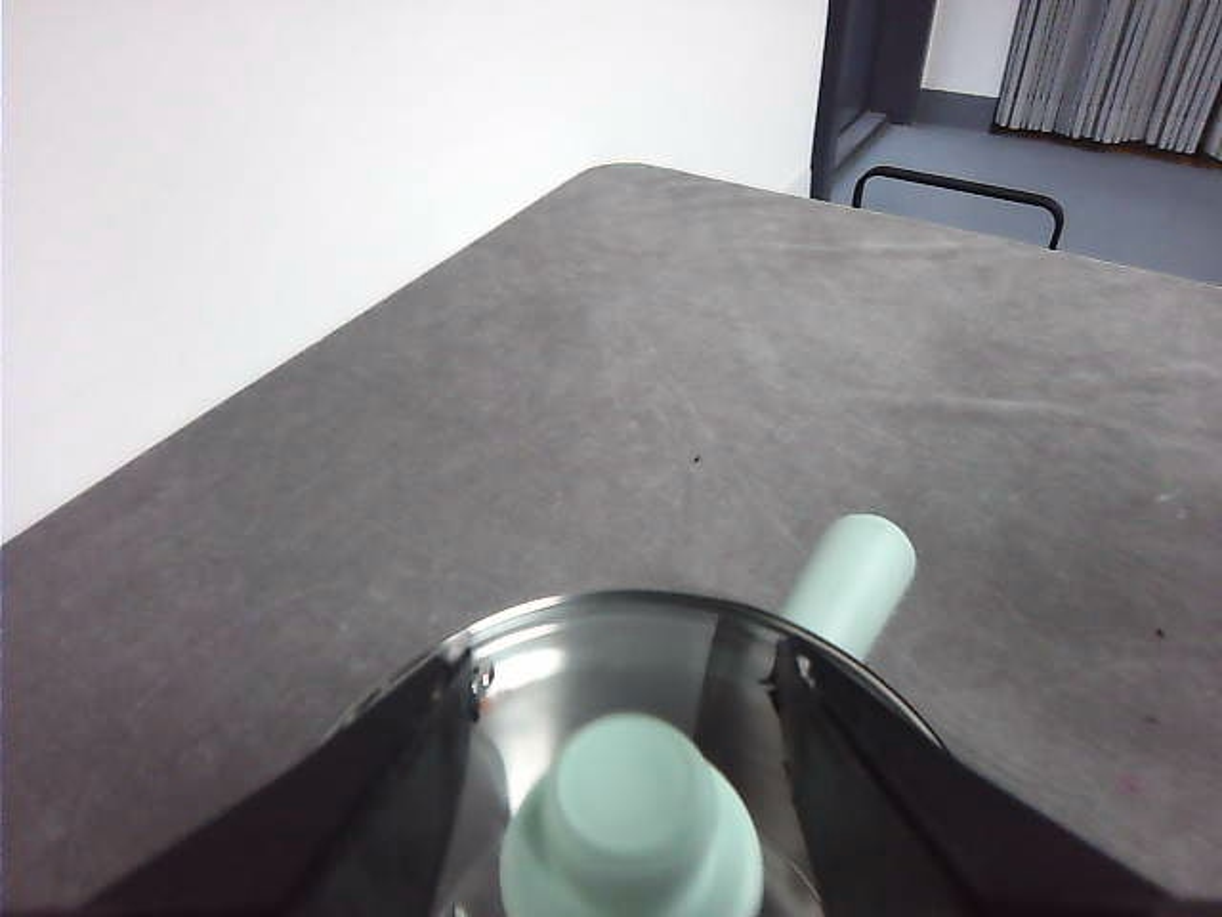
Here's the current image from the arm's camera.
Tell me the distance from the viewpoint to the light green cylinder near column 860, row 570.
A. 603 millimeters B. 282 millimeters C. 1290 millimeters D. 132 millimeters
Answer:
B. 282 millimeters
